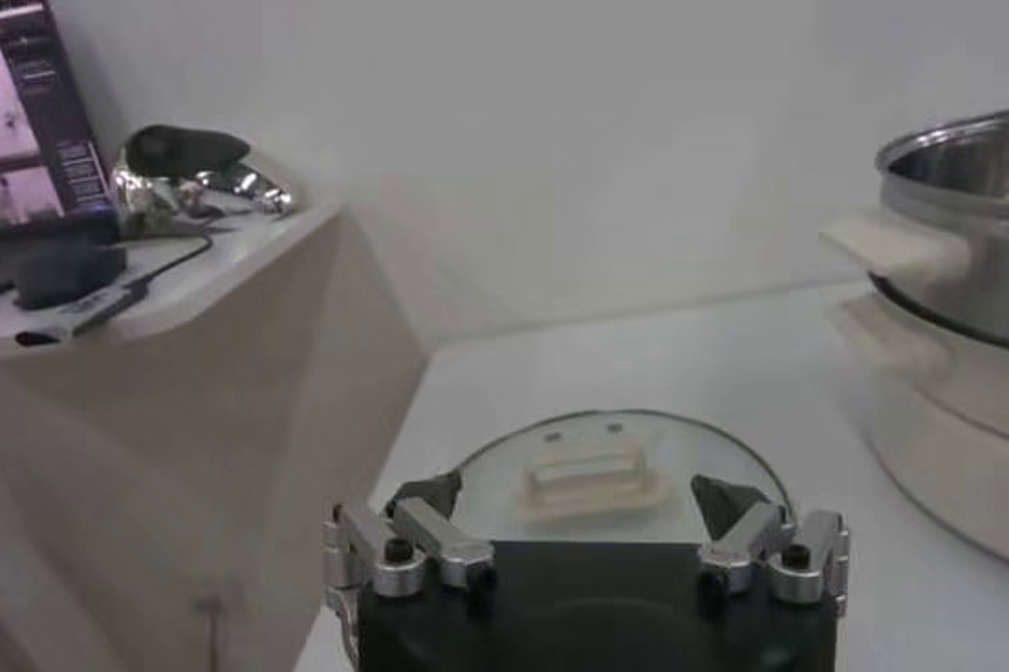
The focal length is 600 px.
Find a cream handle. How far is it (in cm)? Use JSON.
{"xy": [903, 249], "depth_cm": 31.3}
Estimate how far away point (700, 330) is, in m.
0.682
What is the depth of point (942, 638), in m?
0.326
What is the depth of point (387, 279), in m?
0.754
